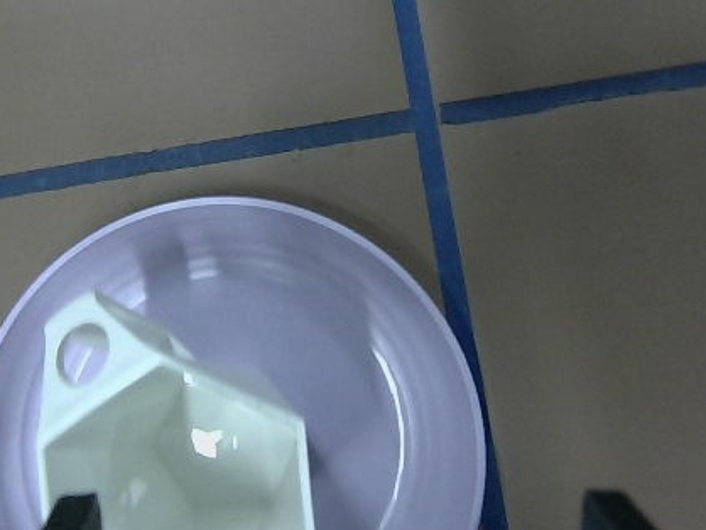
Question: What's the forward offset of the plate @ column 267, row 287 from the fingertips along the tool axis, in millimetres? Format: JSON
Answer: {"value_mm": 160}

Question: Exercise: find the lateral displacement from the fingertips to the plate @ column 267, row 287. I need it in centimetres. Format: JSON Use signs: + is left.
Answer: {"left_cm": 2.0}

